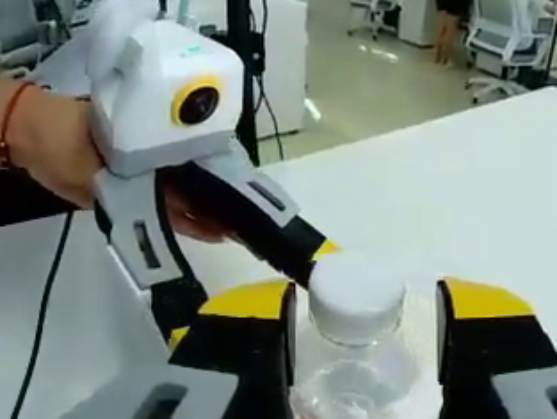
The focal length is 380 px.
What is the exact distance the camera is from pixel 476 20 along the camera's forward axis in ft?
7.472

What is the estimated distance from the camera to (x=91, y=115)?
0.587 feet

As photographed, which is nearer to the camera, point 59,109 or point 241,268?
point 59,109

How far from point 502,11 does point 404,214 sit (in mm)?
2546

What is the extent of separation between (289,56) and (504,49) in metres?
1.536

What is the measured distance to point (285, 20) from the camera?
1739mm

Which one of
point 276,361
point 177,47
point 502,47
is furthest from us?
point 502,47

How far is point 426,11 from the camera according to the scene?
3355mm

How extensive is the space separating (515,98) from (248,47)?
57.0 centimetres

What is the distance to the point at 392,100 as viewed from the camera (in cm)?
257.6

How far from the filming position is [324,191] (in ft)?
1.478

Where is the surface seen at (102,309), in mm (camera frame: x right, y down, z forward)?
(-166, 101, 317)

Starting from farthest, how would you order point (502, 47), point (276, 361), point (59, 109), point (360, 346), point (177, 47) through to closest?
1. point (502, 47)
2. point (59, 109)
3. point (177, 47)
4. point (360, 346)
5. point (276, 361)

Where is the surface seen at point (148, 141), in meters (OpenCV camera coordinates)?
(-0.062, -0.028, 0.168)

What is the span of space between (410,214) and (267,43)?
167.2cm

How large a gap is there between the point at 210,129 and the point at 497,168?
0.434m

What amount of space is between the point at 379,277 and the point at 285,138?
211.7 cm

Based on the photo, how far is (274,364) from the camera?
0.257 feet

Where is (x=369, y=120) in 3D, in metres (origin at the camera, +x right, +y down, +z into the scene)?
(0.585, -0.572, 2.323)

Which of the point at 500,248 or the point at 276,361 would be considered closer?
the point at 276,361

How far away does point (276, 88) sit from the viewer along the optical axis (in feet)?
6.502

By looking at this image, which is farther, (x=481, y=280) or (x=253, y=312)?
(x=481, y=280)

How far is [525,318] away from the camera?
0.257ft
